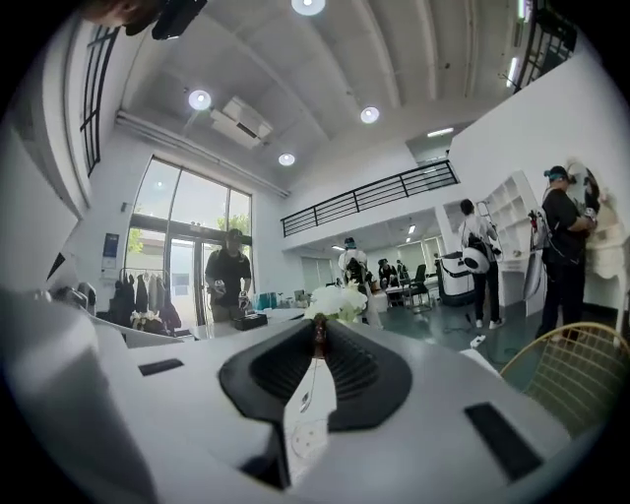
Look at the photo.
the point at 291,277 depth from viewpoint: 5.73 meters
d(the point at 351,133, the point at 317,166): 1.77 meters
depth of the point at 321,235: 4.73 meters
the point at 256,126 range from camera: 3.01 meters
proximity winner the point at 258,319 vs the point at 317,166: the point at 258,319
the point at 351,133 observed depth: 4.46 meters
